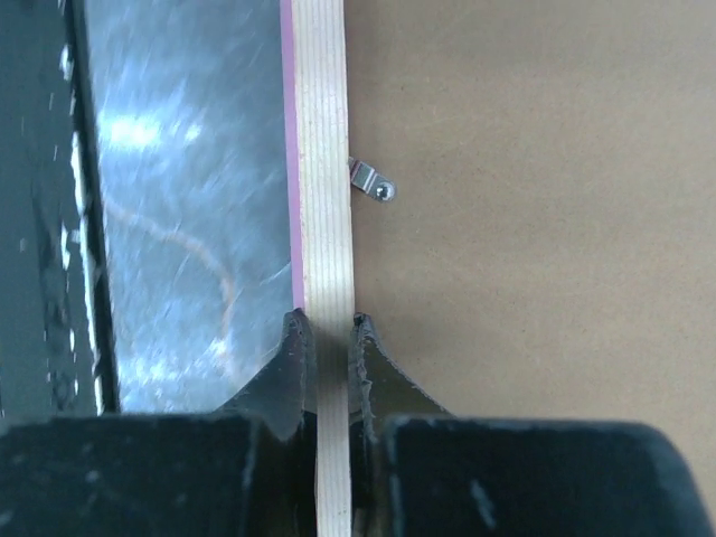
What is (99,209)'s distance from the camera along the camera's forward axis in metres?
0.19

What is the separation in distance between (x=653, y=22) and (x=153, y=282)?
239mm

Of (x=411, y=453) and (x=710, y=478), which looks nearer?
(x=411, y=453)

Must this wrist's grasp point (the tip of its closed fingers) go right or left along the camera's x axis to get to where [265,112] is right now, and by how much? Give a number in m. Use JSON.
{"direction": "left", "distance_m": 0.032}

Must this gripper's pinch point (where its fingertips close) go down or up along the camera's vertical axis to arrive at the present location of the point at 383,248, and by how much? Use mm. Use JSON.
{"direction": "up", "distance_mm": 25}

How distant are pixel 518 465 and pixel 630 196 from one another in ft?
0.71

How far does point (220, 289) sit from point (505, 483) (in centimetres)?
18.5

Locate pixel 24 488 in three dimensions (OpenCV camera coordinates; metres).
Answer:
(-0.021, 0.014, 0.030)

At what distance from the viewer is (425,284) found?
0.20 m

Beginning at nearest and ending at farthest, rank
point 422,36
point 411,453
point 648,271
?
point 411,453
point 422,36
point 648,271

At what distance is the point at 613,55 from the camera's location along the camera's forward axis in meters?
0.21

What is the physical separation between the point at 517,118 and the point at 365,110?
0.210ft

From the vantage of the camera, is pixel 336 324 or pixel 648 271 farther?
pixel 648 271

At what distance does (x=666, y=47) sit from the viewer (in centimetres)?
21.1

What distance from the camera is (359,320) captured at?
0.449 feet

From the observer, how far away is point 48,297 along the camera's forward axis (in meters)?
0.19

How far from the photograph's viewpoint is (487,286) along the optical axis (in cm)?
20.6

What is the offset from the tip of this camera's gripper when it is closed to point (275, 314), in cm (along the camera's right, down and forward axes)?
(-2.9, 0.3, 5.8)

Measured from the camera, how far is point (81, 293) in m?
0.19

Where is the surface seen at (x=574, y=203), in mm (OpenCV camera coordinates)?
(92, -28, 209)

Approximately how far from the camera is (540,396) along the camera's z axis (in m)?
0.21

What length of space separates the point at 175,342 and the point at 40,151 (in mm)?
94

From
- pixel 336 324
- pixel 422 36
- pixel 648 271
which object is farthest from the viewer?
pixel 648 271

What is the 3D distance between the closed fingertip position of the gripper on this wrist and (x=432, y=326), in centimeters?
6.6

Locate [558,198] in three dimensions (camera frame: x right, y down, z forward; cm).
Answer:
(8.5, -3.0, 20.8)

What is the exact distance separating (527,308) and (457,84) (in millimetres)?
98
